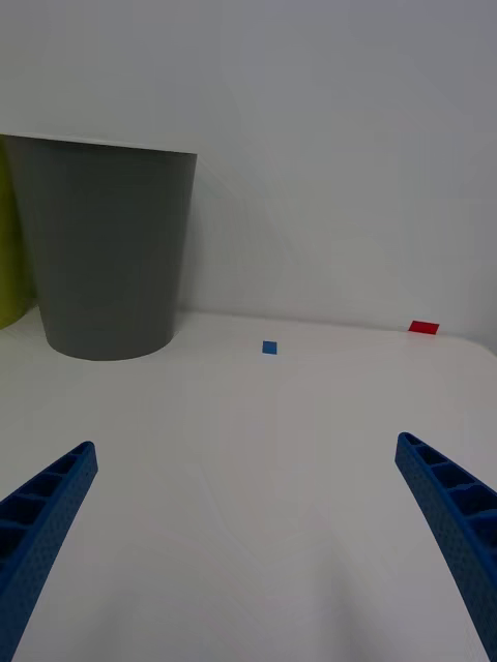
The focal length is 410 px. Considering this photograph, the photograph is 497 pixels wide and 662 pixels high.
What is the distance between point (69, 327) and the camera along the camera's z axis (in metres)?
0.447

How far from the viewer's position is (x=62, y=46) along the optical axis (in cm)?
49.2

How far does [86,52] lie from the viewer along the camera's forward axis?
1.621ft

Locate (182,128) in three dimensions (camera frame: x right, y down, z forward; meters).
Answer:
(-0.080, -0.268, 0.527)

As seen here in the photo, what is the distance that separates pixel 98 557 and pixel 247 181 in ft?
1.550

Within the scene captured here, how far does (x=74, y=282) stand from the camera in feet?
1.373

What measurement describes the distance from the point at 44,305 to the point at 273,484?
322 mm

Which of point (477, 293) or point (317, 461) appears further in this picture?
point (477, 293)

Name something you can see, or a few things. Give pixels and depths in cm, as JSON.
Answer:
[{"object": "gray bin", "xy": [104, 254], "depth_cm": 40.6}]

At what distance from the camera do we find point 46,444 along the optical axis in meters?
0.328

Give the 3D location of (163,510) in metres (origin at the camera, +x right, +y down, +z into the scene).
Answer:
(-0.056, 0.122, 0.279)

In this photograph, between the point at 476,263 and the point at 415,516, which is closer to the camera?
the point at 415,516

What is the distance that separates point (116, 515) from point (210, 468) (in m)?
0.079

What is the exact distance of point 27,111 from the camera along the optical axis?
52.4 cm

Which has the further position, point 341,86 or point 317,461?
point 341,86

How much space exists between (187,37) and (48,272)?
330mm

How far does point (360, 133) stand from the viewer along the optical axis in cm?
52.3

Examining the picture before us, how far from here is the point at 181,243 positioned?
47.7cm
